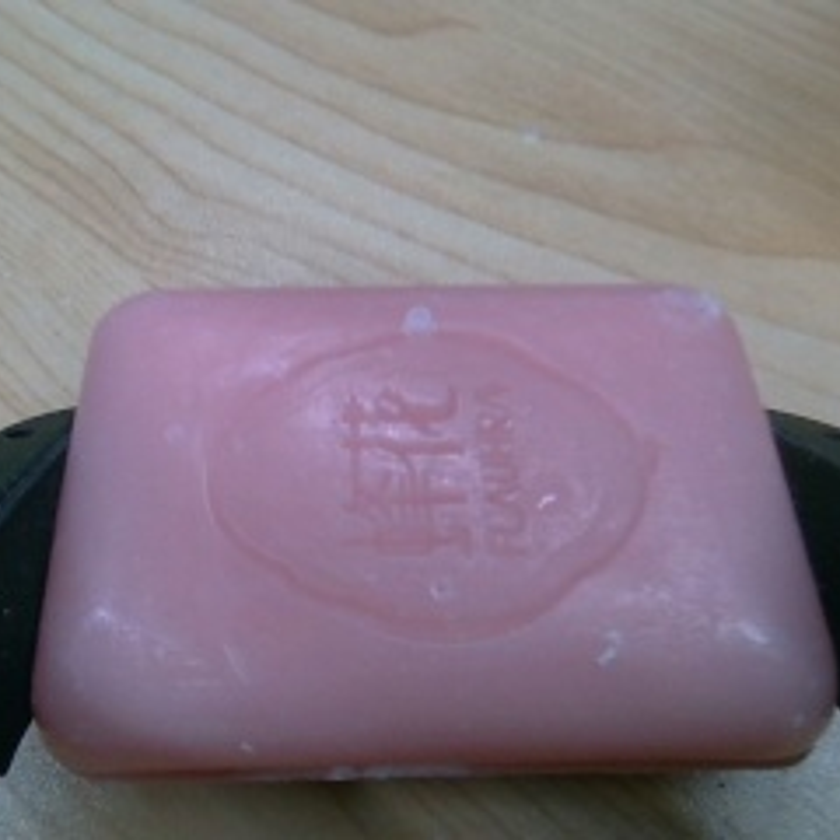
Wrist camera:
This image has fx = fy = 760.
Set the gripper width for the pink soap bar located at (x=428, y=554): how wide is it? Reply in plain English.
The span of the pink soap bar located at (x=428, y=554) from edge to edge is 47 mm.

